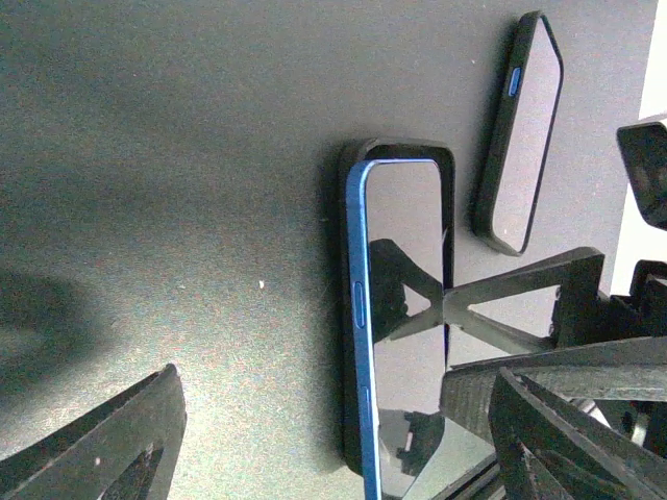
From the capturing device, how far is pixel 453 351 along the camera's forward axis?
0.828ft

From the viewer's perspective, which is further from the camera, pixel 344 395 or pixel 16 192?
pixel 344 395

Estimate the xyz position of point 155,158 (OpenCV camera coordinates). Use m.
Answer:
(-0.047, -0.025, 0.108)

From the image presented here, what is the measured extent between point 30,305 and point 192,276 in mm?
39

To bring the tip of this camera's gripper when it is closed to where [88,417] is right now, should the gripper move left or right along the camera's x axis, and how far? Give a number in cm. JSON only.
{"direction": "left", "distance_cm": 4.2}

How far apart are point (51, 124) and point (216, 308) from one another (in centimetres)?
6.5

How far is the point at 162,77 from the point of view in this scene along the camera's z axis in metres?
0.106

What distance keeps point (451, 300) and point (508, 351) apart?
0.038 meters

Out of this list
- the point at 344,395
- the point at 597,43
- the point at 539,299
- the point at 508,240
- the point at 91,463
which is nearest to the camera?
the point at 91,463

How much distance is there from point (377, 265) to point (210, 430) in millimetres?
80

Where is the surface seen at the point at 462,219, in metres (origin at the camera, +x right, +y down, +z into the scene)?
(0.074, -0.020, 0.238)

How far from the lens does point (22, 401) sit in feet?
0.305

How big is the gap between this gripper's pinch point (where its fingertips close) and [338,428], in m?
0.094

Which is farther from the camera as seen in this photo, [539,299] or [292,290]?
[539,299]

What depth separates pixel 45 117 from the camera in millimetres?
89

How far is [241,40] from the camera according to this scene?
0.398 feet

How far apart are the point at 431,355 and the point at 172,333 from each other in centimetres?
12.9

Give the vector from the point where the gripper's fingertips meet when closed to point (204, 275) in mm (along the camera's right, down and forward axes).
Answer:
(-39, -26, 27)

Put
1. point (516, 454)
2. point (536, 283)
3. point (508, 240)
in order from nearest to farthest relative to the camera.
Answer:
1. point (516, 454)
2. point (536, 283)
3. point (508, 240)

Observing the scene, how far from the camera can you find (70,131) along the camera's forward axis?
0.093 meters

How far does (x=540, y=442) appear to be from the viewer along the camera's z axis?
0.073 meters

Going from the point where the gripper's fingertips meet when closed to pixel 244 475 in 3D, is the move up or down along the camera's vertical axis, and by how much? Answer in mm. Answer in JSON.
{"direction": "down", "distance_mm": 45}

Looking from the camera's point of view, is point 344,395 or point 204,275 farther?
point 344,395

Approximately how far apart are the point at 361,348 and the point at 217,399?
0.054 m

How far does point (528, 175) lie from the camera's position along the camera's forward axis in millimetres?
277

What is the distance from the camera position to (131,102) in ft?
0.334

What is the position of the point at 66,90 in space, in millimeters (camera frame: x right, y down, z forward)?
(-61, -37, 91)
